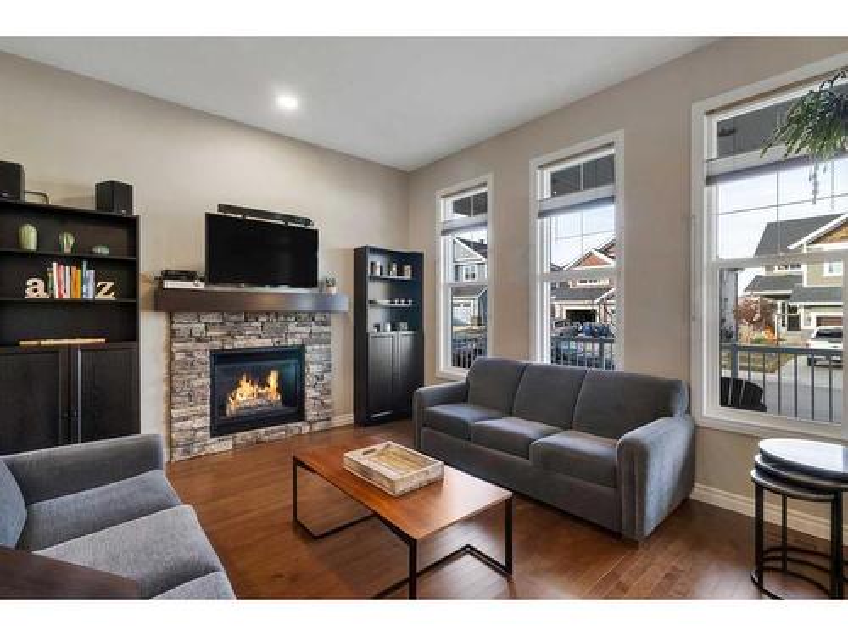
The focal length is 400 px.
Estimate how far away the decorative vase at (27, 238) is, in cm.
264.1
